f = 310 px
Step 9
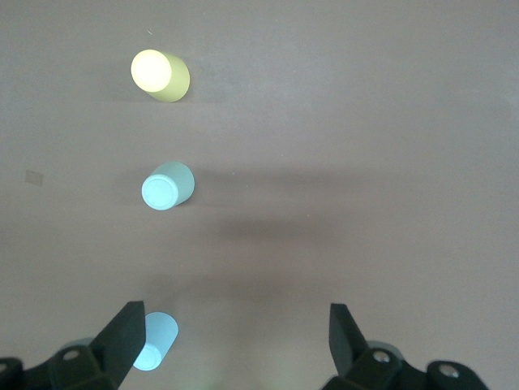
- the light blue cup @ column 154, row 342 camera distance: 0.53 metres
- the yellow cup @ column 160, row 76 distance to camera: 0.44 metres
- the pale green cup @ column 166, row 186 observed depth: 0.47 metres
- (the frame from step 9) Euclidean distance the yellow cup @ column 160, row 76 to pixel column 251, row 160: 0.20 metres
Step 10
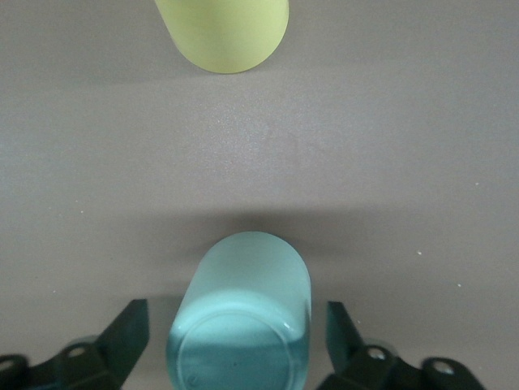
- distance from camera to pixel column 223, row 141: 0.20 metres
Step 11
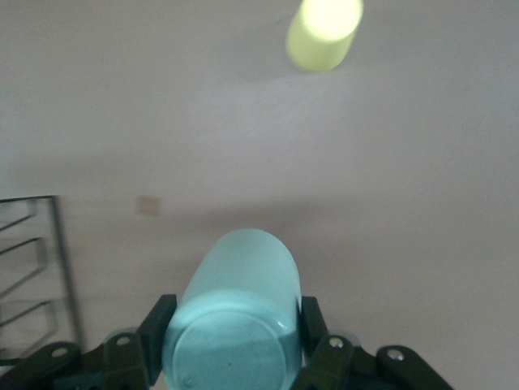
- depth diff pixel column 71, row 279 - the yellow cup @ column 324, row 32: 0.12 metres
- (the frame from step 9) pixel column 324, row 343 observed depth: 0.64 metres
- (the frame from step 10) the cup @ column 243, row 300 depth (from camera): 0.12 metres
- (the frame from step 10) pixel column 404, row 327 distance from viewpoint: 0.20 metres
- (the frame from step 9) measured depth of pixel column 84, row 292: 0.60 metres
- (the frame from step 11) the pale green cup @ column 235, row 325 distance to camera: 0.12 metres
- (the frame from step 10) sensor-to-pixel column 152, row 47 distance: 0.20 metres
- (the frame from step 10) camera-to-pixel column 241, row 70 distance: 0.19 metres
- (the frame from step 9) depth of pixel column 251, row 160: 0.55 metres
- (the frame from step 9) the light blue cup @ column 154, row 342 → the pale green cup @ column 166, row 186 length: 0.27 metres
